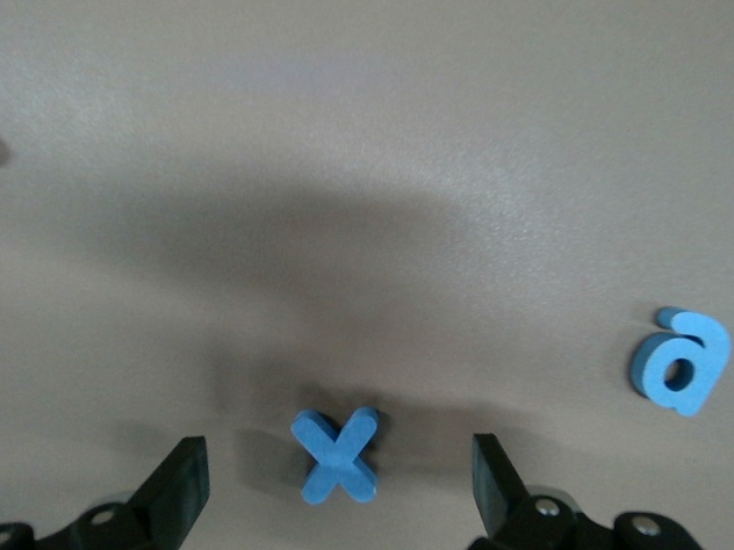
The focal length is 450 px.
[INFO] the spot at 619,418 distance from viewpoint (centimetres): 15
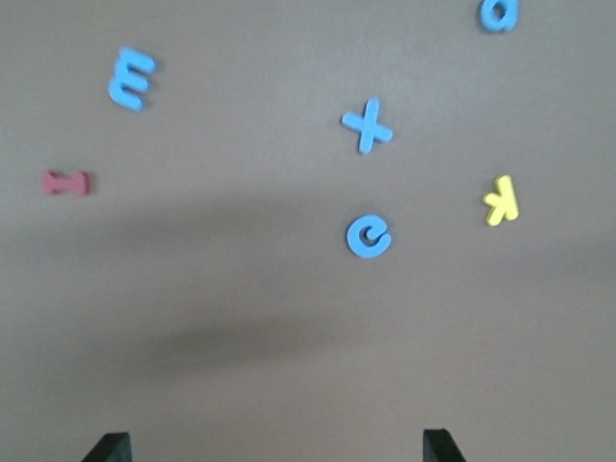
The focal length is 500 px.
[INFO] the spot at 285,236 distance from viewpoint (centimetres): 37
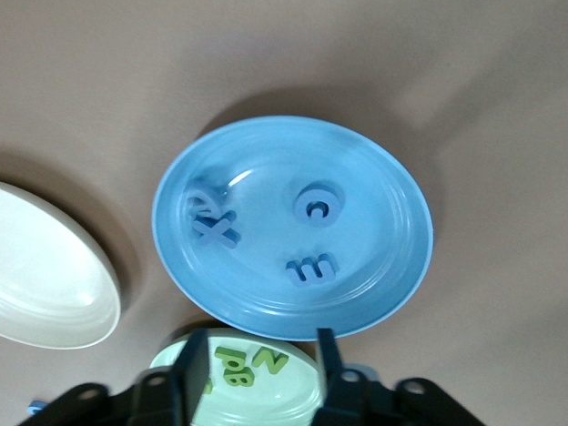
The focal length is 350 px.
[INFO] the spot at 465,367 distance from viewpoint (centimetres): 34
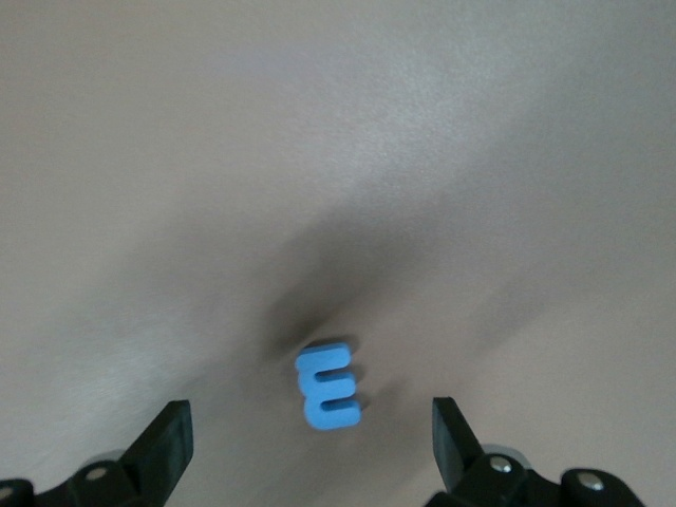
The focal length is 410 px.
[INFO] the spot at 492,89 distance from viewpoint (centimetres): 17
